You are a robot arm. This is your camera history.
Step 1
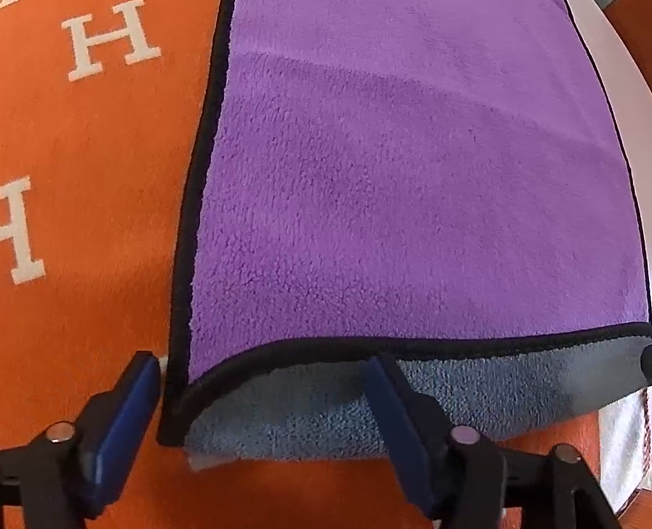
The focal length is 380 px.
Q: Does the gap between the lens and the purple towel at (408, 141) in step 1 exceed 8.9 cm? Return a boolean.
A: true
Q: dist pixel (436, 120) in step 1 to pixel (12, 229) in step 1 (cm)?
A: 18.9 cm or so.
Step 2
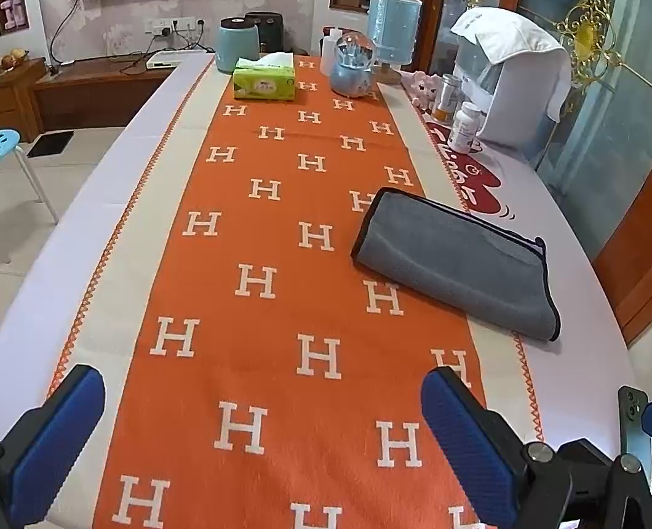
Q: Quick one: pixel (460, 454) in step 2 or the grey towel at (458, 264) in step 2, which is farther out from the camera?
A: The grey towel at (458, 264) in step 2 is the more distant one.
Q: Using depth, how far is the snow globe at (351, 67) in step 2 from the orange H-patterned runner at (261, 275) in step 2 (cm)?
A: The distance is about 59.8 cm.
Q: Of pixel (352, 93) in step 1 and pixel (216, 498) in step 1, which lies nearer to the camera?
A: Pixel (216, 498) in step 1, I think.
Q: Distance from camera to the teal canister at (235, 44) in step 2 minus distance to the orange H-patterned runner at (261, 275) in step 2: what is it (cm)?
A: By about 35.9 cm.
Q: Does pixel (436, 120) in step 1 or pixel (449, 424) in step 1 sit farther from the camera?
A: The farther one is pixel (436, 120) in step 1.
